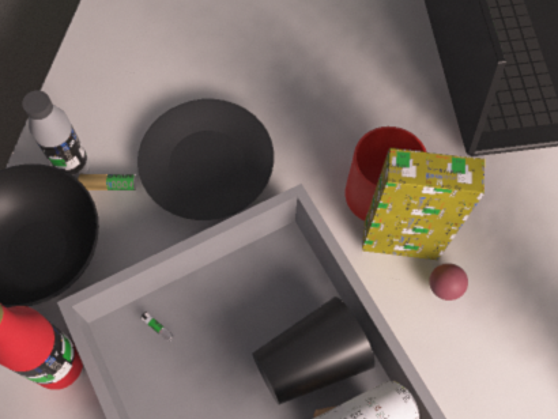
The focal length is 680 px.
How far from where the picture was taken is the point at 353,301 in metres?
0.75

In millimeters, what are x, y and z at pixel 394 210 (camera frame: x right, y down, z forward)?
(117, 1, 704)

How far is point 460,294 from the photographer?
0.77m

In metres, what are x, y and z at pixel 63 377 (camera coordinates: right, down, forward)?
(-0.234, 0.182, 0.716)

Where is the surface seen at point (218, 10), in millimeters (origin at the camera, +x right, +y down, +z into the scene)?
(-86, -282, 965)

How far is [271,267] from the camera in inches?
31.81

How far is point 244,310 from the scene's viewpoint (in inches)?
30.94

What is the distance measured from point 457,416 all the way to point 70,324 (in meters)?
0.43

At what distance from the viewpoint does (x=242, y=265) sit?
0.81m

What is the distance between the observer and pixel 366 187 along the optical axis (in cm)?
76.2

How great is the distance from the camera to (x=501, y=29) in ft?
3.09

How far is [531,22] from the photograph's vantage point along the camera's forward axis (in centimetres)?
94.6

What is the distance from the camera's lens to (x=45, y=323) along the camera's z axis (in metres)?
0.64
